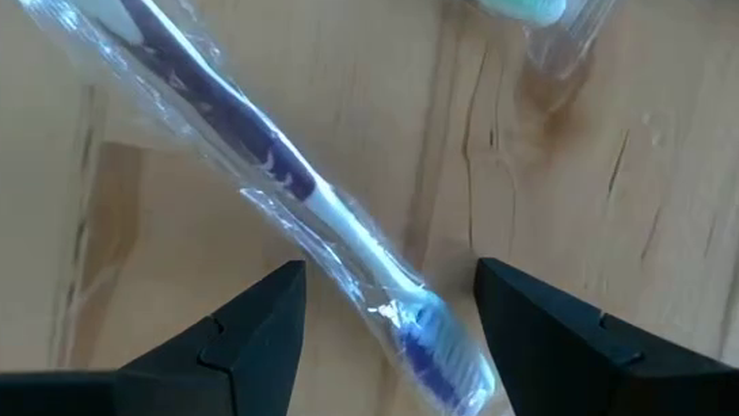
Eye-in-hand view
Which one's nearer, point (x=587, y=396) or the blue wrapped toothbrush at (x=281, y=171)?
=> point (x=587, y=396)
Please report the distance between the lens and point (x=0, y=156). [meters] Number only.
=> 0.107
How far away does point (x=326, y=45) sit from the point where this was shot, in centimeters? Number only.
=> 10.4
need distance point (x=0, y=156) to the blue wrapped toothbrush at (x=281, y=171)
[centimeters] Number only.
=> 7.2
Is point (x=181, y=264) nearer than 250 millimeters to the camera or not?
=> Yes
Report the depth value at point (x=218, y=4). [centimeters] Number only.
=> 10.3
